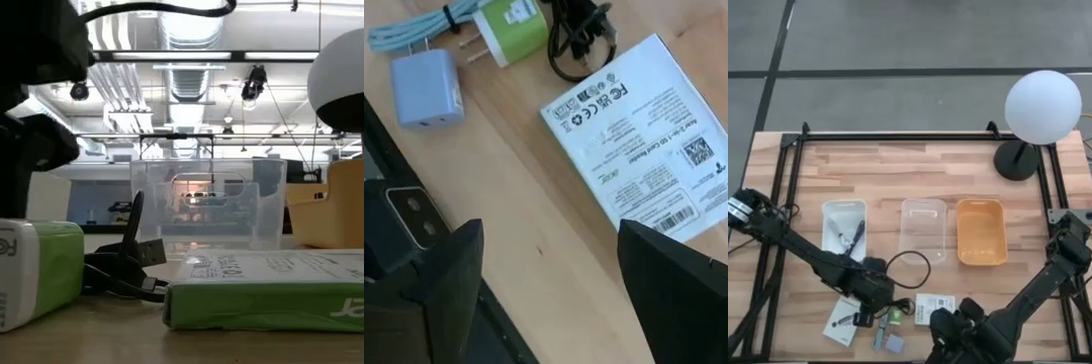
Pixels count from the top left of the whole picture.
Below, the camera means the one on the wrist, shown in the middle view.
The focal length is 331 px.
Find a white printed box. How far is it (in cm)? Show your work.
Pixel: (659, 137)
Edge pixels: (598, 71), (706, 230)
Apparent size = √((706 - 598)² + (230 - 71)²) = 192 px
Actual size ≈ 11.4 cm
Distance = focal length · actual size / apparent size = 331 · 11.4 / 192 = 19.7 cm
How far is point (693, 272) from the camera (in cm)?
7.0
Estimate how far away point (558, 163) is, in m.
0.220
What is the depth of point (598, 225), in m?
0.213
